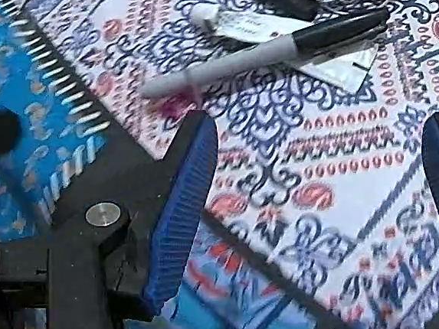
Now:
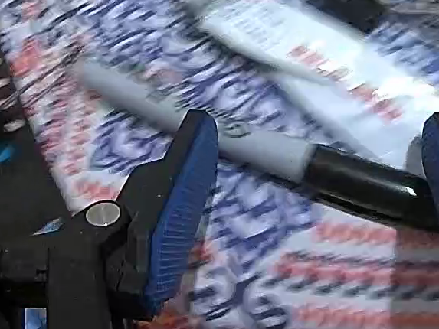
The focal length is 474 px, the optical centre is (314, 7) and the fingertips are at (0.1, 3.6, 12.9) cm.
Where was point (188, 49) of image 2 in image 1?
[208, 54]
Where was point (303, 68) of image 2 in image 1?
[279, 43]
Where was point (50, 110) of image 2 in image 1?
[129, 108]
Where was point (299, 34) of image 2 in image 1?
[273, 26]
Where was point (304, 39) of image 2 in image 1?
[276, 28]
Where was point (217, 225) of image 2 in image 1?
[248, 138]
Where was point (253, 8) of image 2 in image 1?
[245, 19]
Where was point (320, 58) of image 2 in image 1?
[288, 35]
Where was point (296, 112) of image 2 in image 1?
[279, 69]
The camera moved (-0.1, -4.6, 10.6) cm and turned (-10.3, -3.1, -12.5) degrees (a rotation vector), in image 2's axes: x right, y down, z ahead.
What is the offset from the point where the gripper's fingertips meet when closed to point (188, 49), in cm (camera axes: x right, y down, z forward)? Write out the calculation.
Match in image 1: (208, 54)
Lens distortion: small
Corrected for the turn = (208, 54) rotated by (10.3, 3.1, 12.5) degrees = (236, -52)
Parallax in y = -52 − 49 = -101 px
Pixels from centre = -52 − 7 = -59 px
Depth = (focal length × move down − pixels from centre × move ahead) / parallax = (474 × (-4.6) − (-59) × 10.6) / (-101) = (-2180.4 − (-625.4)) / (-101) = -1555 / (-101) = 15.4 cm
Right of the camera = (x − centre x) × depth / focal length = (188 − 314) × 15.4 / 474 = -4.1 cm
Down from the camera = (y − centre y) × depth / focal length = (49 − 7) × 15.4 / 474 = 1.4 cm
Offset = (right, down, depth) − fingertips = (-4.1, 1.4, 15.4) − (0.1, 3.6, 12.9) = (-4.2, -2.2, 2.5) cm
If I closed now, would that point be between the fingertips? no
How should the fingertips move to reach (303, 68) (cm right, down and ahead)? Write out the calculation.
Match in image 1: (279, 43)
Lens distortion: small
Corrected for the turn = (279, 43) rotated by (10.3, 3.1, 12.5) degrees = (307, -47)
Parallax in y = -47 − 68 = -115 px
Pixels from centre = -47 − 7 = -54 px
Depth = (focal length × move down − pixels from centre × move ahead) / parallax = (474 × (-4.6) − (-54) × 10.6) / (-115) = (-2180.4 − (-572.4)) / (-115) = -1608 / (-115) = 14.0 cm
Right of the camera = (x − centre x) × depth / focal length = (303 − 314) × 14.0 / 474 = -0.3 cm
Down from the camera = (y − centre y) × depth / focal length = (68 − 7) × 14.0 / 474 = 1.8 cm
Offset = (right, down, depth) − fingertips = (-0.3, 1.8, 14.0) − (0.1, 3.6, 12.9) = (-0.4, -1.8, 1.1) cm
If I closed now, would that point be between the fingertips? no
